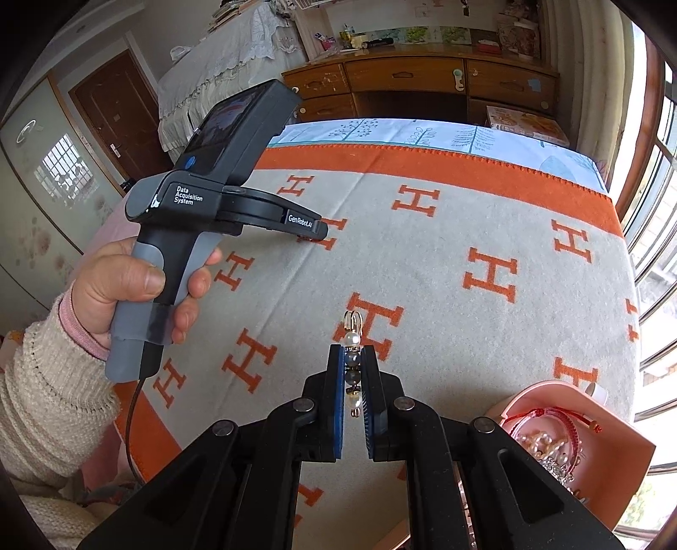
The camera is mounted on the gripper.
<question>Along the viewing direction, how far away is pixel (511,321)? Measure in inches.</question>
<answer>7.0in.</answer>
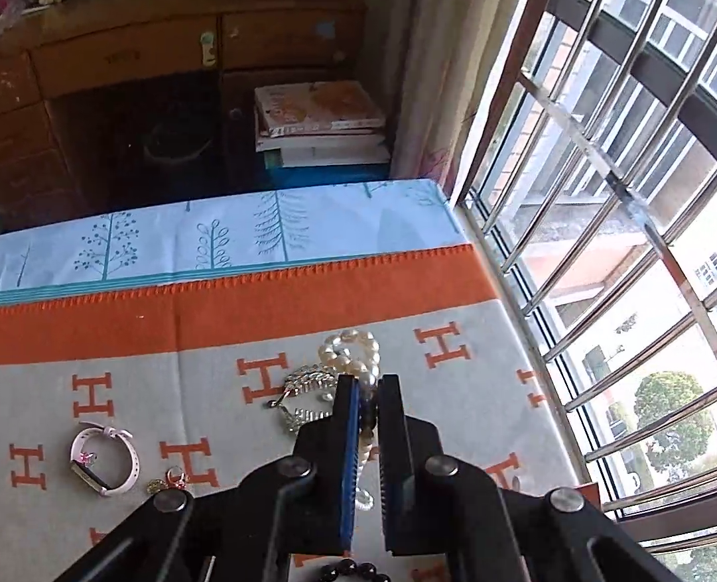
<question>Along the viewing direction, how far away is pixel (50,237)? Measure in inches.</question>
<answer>16.5in.</answer>
